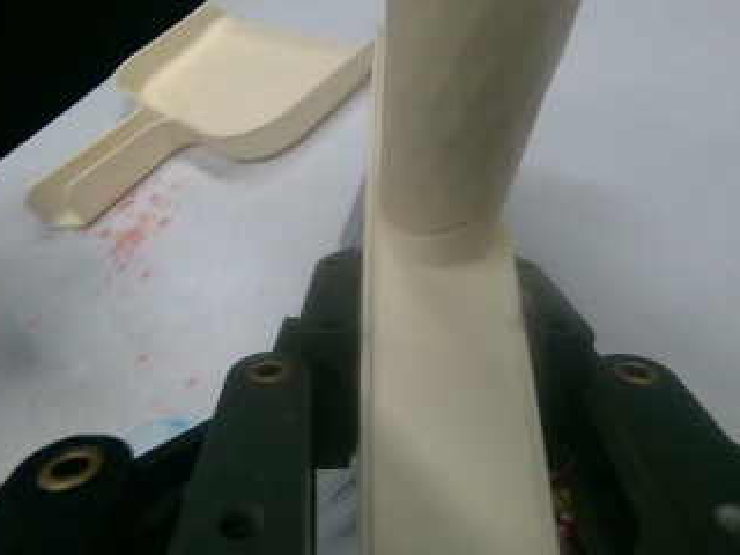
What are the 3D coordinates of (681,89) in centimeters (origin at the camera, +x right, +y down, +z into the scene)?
(12.3, -7.4, 19.3)

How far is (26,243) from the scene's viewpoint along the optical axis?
275 mm

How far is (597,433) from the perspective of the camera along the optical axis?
0.219 feet

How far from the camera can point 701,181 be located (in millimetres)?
166

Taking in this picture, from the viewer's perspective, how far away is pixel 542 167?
0.630ft

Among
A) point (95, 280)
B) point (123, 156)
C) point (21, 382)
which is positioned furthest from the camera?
point (123, 156)

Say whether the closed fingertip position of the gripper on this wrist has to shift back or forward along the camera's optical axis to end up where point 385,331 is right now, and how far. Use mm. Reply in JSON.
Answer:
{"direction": "back", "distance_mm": 28}

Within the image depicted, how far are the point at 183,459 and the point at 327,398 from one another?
22 mm

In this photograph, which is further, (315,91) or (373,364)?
(315,91)

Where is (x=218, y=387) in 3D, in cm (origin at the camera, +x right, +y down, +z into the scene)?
(-5.3, 3.9, 17.9)

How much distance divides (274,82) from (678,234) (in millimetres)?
229

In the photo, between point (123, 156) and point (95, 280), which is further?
point (123, 156)

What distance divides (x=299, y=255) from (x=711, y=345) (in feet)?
0.472

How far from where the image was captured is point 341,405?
0.079 meters

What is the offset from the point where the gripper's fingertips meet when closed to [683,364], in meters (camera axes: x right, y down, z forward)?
(0.074, 0.017, 0.022)

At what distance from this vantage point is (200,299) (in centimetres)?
20.9

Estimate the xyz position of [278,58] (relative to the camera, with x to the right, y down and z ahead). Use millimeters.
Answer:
(-56, -134, 308)

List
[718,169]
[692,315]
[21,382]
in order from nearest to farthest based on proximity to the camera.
[692,315]
[718,169]
[21,382]

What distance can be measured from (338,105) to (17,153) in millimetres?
239

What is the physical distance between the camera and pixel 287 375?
0.234 feet

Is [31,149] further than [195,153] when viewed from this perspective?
Yes

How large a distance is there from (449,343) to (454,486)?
23 millimetres

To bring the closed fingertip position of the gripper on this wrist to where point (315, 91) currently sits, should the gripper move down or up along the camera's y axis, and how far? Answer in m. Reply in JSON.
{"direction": "up", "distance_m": 0.096}

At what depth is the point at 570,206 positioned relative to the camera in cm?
17.7

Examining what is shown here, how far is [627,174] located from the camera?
6.98 inches

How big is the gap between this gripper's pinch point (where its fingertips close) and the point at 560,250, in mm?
78

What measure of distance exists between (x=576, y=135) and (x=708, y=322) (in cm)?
9.1
